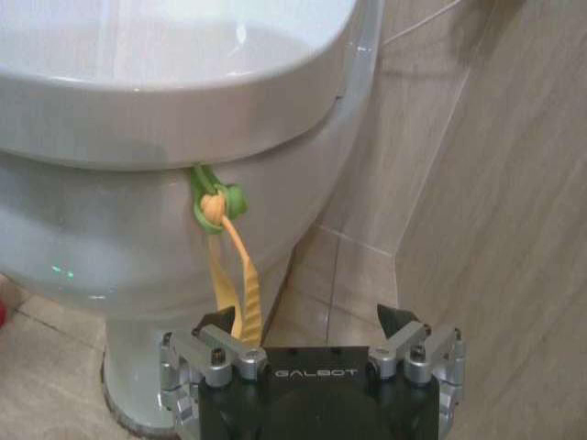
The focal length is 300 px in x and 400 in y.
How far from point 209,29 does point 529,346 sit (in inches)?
16.67

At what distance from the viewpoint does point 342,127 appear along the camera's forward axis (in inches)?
16.12

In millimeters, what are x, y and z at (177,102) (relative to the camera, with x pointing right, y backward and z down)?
(-70, -176, -54)

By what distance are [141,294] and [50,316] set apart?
479 mm

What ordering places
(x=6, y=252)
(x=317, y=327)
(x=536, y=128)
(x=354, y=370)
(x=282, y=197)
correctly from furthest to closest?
(x=317, y=327) > (x=536, y=128) > (x=282, y=197) > (x=6, y=252) > (x=354, y=370)

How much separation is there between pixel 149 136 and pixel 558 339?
16.33 inches

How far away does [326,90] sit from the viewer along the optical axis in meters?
0.299

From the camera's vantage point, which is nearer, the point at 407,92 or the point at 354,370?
the point at 354,370

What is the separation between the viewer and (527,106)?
18.24 inches

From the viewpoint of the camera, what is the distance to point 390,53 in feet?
2.426

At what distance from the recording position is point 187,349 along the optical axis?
134mm

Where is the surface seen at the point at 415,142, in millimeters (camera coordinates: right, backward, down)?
(322, -785, -163)

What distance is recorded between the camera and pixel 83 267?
0.619 feet

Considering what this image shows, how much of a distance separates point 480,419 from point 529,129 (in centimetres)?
32.8

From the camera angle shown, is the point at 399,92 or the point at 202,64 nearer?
the point at 202,64

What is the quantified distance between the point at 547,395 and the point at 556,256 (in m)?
0.119

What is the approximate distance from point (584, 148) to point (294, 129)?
34.9 centimetres

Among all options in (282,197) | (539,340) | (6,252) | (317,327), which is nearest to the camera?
(6,252)

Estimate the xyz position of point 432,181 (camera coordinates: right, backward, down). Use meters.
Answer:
(0.358, -0.766, -0.082)

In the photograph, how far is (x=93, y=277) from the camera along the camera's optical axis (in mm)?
193

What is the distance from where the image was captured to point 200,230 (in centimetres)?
21.8

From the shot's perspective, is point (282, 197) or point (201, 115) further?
point (282, 197)

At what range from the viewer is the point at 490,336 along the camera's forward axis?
0.414m
